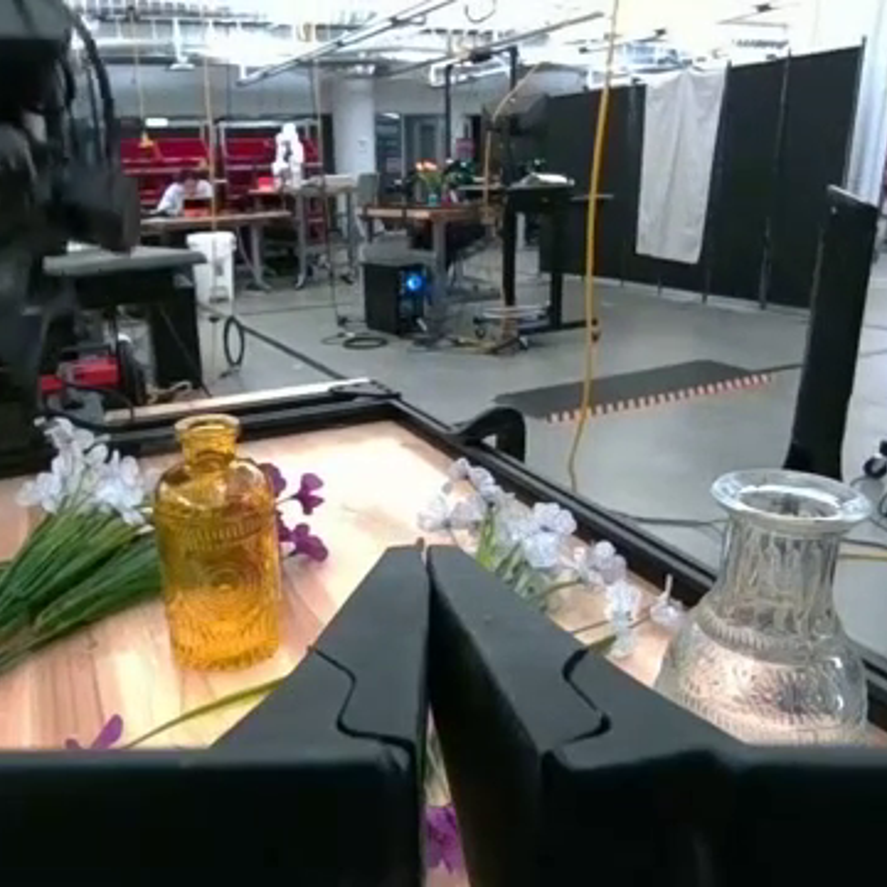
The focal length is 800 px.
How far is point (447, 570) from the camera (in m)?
0.096
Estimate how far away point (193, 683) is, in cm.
40.5
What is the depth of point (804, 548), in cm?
29.7
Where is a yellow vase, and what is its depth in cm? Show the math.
Pixel: (215, 491)
Endpoints: (205, 415), (230, 667)
Span in the image = √((230 - 205)² + (667 - 415)²) = 253 px
Real span ≈ 13.3 cm
Distance = focal length × real span / span in the image = 800 × 13.3 / 253 = 42.1 cm
